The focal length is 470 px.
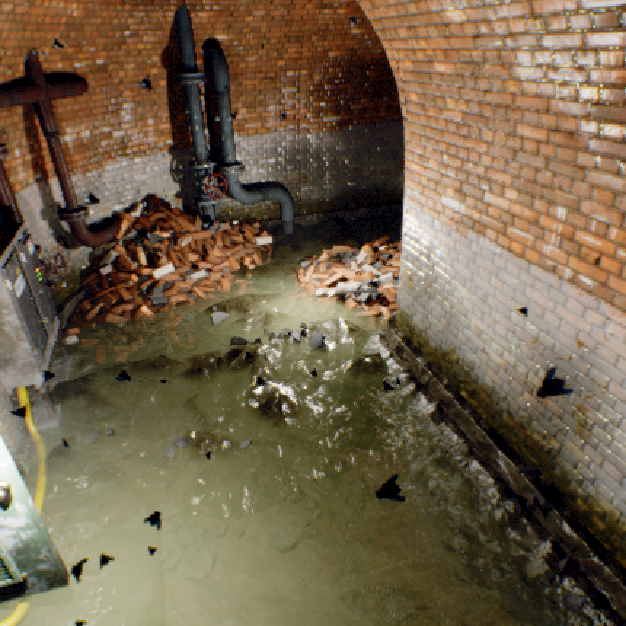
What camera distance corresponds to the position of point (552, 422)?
3598mm

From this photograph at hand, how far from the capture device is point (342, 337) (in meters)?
6.06

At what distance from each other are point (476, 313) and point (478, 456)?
1.32 m

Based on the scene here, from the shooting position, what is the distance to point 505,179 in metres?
3.58

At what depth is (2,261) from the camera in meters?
4.08

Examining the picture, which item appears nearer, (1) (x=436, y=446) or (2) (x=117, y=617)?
(2) (x=117, y=617)

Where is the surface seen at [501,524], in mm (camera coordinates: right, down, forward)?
(1530, 1737, 3822)

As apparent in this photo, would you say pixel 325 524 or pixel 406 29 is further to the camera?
pixel 325 524

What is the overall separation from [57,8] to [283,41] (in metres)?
3.74

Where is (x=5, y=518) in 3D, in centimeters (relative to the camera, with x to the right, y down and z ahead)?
(-197, 132, 283)

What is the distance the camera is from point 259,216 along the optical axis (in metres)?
9.60

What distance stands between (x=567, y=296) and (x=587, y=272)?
244 millimetres

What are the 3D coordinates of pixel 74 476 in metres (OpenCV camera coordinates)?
(-2.32, 1.60, 4.36)

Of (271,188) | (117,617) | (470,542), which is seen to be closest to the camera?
(117,617)

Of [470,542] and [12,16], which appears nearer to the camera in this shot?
[470,542]

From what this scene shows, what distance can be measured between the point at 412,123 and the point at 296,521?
3.94m

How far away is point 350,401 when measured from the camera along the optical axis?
535cm

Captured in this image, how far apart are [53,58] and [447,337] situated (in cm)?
581

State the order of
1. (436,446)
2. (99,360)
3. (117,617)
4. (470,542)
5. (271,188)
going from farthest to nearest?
(271,188), (99,360), (436,446), (470,542), (117,617)

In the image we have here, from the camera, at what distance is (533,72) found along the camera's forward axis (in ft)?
9.64

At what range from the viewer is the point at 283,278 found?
7906 mm

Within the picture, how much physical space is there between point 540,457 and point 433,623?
1516 mm

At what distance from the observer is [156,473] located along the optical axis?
450cm
